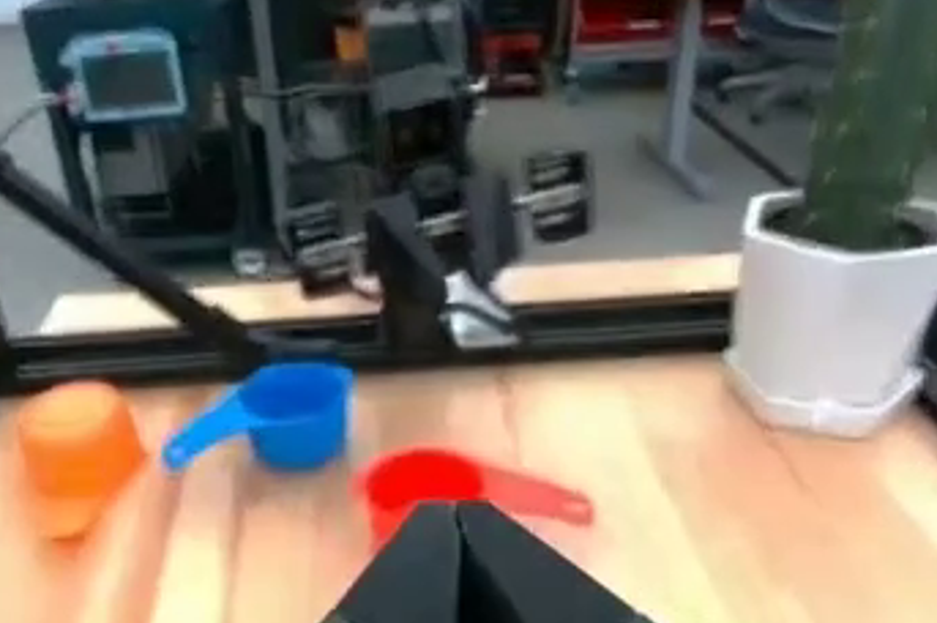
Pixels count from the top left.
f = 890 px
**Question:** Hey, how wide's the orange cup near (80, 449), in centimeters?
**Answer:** 8 cm

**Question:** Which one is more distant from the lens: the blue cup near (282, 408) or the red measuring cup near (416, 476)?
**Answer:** The blue cup

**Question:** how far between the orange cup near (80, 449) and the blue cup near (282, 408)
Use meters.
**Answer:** 0.14 m

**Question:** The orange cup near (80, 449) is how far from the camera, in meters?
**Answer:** 0.59 m

